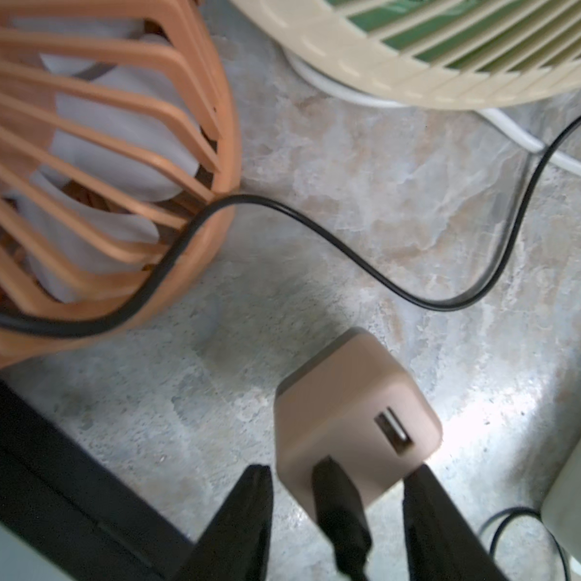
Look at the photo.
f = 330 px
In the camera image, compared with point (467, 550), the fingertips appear higher.
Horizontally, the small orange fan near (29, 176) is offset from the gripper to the left.
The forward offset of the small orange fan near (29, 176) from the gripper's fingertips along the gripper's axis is 1.6 cm.
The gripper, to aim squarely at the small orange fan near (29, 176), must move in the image up.
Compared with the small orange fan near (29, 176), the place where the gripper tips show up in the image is lower.
